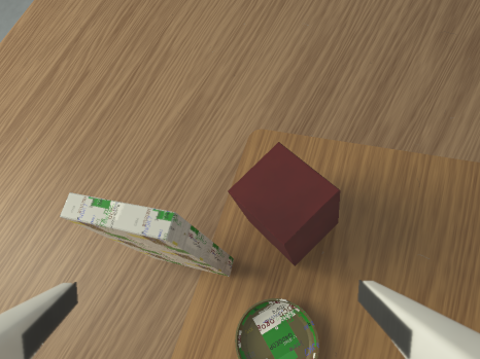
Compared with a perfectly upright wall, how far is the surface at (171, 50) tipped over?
90°
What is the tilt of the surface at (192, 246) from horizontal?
90°
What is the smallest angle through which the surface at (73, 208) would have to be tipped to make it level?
0°
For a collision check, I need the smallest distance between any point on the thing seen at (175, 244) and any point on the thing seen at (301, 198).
3.9cm
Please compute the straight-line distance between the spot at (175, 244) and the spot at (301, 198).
10.7cm
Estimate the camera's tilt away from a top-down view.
27°
